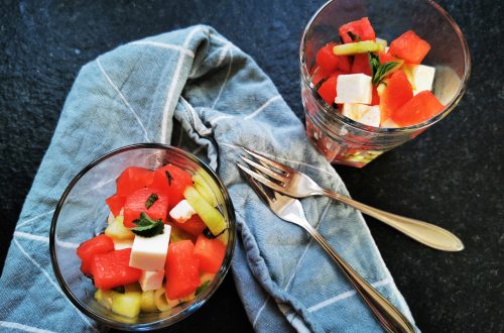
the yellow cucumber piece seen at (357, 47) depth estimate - 432 mm
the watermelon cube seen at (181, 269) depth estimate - 396 mm
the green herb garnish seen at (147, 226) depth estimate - 396 mm
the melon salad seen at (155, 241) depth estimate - 391 mm
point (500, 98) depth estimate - 494 mm
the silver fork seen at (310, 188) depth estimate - 461 mm
